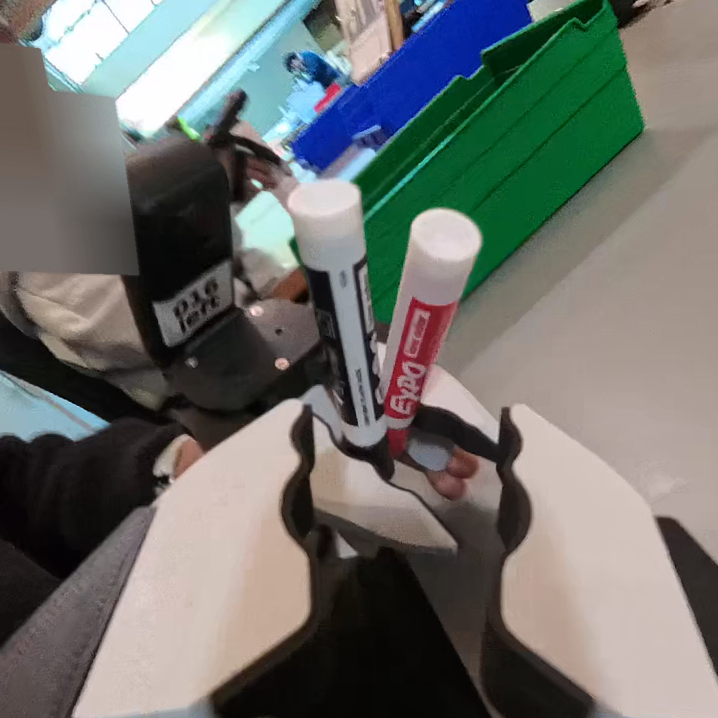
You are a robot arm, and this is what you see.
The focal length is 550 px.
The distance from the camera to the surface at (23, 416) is 4602 millimetres.
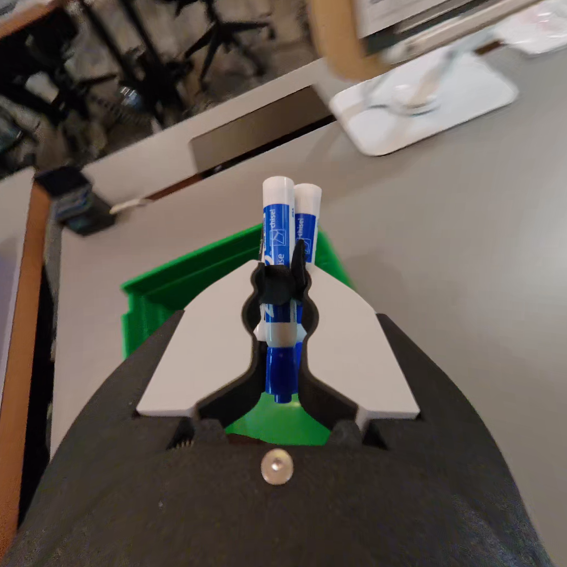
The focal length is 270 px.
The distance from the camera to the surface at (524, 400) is 248 millimetres.
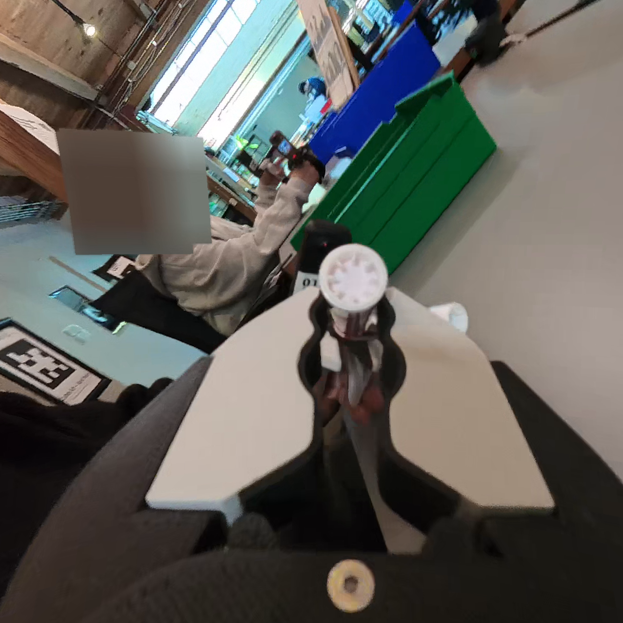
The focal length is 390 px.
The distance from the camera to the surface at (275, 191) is 1287 millimetres.
